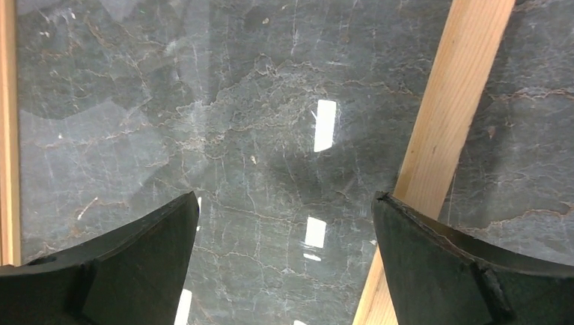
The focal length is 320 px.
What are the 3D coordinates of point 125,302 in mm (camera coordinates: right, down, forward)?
(-42, 36, 83)

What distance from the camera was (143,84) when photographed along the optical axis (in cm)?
20.8

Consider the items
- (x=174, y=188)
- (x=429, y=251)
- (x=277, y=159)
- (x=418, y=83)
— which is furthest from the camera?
(x=174, y=188)

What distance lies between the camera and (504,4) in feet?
0.37

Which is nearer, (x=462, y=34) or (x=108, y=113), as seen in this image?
(x=462, y=34)

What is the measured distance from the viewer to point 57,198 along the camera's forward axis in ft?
0.86

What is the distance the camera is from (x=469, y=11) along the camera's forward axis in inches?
4.60

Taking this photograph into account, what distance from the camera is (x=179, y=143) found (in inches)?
8.09

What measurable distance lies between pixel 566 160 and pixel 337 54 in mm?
108

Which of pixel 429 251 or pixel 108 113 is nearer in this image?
pixel 429 251

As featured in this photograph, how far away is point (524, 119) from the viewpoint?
135 millimetres

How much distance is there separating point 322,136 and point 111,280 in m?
0.12

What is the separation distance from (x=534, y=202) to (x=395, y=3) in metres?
0.11

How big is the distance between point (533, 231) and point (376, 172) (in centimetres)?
7.2

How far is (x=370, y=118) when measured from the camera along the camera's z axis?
159 millimetres

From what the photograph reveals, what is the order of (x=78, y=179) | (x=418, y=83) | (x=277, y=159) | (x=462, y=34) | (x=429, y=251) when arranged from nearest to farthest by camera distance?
1. (x=429, y=251)
2. (x=462, y=34)
3. (x=418, y=83)
4. (x=277, y=159)
5. (x=78, y=179)

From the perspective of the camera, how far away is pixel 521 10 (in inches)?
5.08

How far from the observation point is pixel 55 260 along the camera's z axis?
0.07m

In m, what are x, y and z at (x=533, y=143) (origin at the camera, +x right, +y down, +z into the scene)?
(0.104, -0.008, 0.135)

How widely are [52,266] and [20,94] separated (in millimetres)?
264

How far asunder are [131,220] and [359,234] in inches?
6.47

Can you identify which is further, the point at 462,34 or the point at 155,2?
the point at 155,2

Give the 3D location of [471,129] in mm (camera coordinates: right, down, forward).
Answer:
(82, -14, 143)
